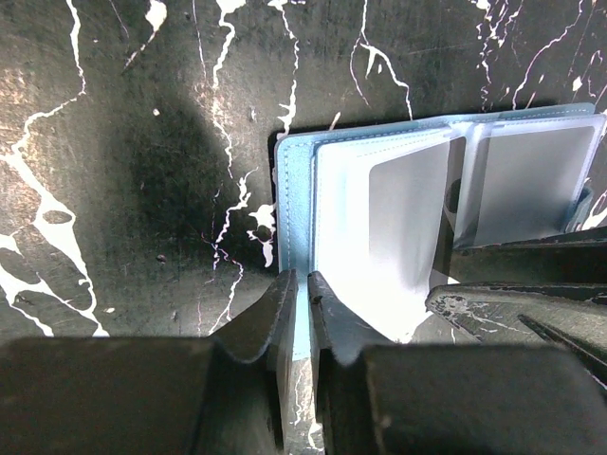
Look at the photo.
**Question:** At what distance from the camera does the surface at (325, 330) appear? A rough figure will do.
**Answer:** Judging by eye, the surface at (325, 330) is 0.09 m from the camera.

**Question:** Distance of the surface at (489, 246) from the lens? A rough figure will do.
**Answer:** From where the picture was taken, the surface at (489, 246) is about 0.17 m away.

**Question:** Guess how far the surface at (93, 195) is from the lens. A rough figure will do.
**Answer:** The distance from the camera to the surface at (93, 195) is 0.11 m.

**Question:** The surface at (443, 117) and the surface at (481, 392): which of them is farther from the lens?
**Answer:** Measured from the camera, the farther of the surface at (443, 117) and the surface at (481, 392) is the surface at (443, 117).

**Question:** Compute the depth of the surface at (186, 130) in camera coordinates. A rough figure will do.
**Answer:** The surface at (186, 130) sits 0.12 m from the camera.

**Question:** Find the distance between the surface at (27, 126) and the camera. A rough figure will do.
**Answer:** The surface at (27, 126) is at a depth of 0.10 m.

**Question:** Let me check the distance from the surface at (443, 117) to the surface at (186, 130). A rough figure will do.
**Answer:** The distance separating the surface at (443, 117) and the surface at (186, 130) is roughly 0.10 m.

